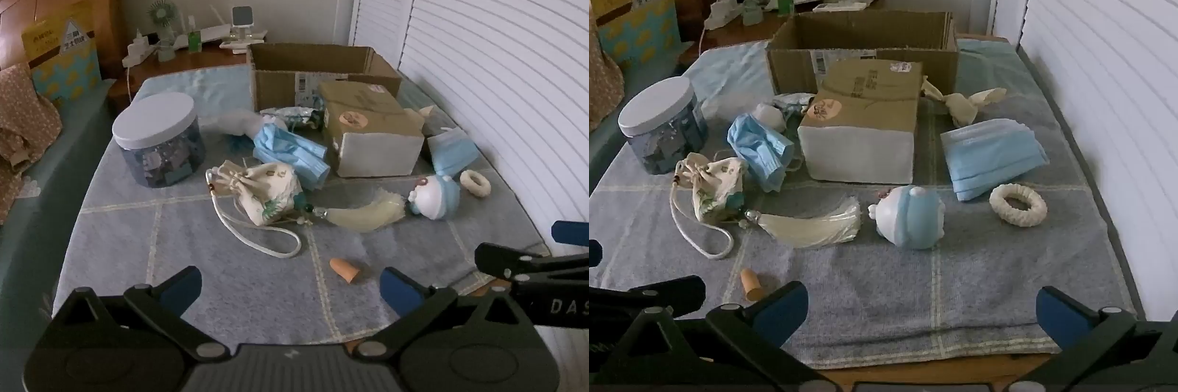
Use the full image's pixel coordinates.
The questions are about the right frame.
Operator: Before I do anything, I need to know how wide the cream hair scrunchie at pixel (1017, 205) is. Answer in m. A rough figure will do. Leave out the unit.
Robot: 0.05
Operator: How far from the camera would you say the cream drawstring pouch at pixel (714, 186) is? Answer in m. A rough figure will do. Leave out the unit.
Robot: 0.27
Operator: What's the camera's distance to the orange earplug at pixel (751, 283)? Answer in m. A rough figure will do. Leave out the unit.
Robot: 0.22
